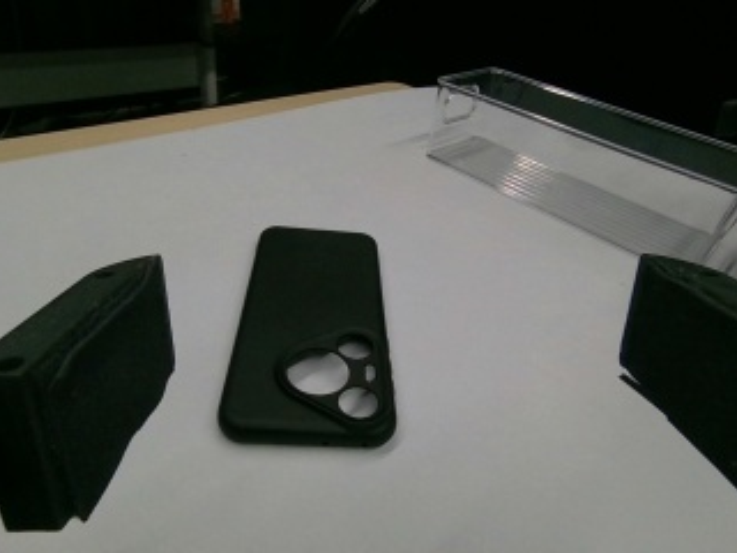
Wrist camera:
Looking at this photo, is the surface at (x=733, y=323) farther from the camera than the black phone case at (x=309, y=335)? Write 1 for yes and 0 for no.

0

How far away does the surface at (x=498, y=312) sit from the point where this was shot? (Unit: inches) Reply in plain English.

From the lens, the surface at (x=498, y=312) is about 12.1 in away.

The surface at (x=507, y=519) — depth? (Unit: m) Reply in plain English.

The z-distance from the camera to the surface at (x=507, y=519) is 0.199 m.

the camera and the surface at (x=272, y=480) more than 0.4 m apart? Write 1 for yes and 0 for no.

0

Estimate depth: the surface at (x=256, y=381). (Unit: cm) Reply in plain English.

Looking through the camera, the surface at (x=256, y=381) is about 22.8 cm away.

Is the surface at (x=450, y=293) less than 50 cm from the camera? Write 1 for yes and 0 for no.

1

